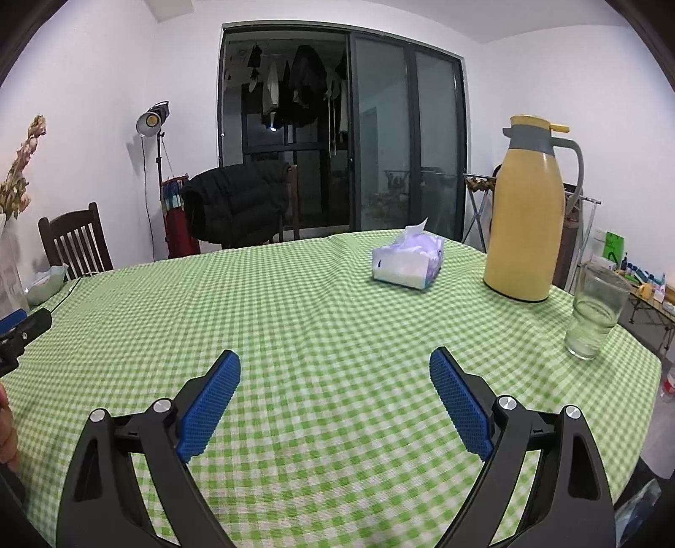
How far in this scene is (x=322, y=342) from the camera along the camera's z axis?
0.953 feet

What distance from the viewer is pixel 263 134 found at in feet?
9.95

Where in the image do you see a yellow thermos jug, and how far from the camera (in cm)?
[527, 210], 31.0 cm

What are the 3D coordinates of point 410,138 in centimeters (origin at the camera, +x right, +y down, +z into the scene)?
(67.0, -127.2, 202.1)

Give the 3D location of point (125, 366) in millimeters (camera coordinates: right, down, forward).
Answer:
(-256, 105, 227)

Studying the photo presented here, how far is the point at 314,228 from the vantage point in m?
3.57

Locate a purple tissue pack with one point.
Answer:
(408, 264)

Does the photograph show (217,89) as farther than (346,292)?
Yes

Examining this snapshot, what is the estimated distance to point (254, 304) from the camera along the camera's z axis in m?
0.38

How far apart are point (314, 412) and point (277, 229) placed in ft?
3.16

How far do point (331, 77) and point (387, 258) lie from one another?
2928mm

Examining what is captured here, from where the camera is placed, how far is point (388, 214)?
226.7 centimetres

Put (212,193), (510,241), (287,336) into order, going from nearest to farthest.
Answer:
(287,336) < (510,241) < (212,193)

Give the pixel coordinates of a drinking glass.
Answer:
[595, 311]

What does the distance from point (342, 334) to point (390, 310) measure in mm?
85

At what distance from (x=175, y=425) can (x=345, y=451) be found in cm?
14.2

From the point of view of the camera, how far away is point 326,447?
6.57 inches

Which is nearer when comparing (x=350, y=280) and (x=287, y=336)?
(x=287, y=336)

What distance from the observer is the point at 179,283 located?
456 mm

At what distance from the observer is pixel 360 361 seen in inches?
10.16
